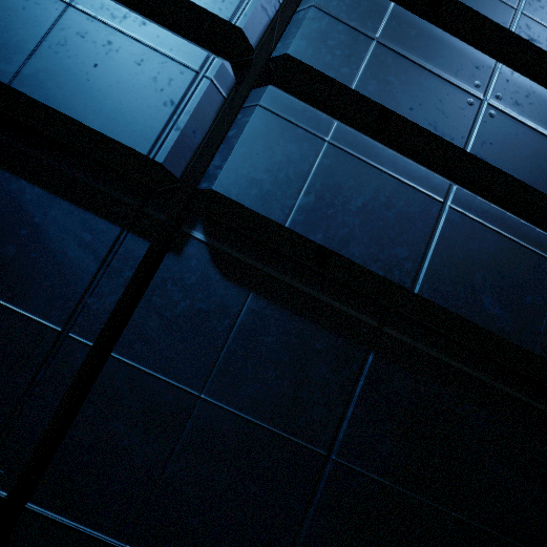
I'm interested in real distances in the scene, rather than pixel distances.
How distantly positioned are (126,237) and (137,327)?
18.9 inches

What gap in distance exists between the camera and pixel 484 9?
2247 millimetres

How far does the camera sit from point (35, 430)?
1.53 meters

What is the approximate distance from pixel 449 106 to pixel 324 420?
76.4 inches

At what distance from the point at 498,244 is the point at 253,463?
70.1 inches

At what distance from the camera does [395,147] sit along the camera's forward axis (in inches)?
82.6

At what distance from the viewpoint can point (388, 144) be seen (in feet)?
6.88

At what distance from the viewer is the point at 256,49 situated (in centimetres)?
205

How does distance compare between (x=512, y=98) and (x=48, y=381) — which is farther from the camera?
(x=512, y=98)

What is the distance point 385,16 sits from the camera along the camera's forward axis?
2098mm

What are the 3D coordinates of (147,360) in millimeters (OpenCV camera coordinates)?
(-645, 448, 1677)

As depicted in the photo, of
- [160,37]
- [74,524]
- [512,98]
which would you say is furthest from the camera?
[512,98]

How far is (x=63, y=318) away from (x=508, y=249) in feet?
7.92

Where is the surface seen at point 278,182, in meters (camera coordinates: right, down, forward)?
(0.02, -0.47, 1.76)

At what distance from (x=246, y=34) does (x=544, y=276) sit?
2.16m

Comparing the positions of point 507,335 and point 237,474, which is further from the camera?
point 507,335

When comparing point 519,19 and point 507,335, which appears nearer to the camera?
point 507,335

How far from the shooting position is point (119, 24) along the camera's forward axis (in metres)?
1.78

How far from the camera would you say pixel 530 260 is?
1.95 meters

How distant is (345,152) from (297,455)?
163cm

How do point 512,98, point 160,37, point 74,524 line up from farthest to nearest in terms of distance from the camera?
point 512,98 > point 160,37 > point 74,524

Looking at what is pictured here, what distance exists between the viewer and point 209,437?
65.4 inches

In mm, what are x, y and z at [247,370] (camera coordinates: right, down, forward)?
(-141, 515, 1757)
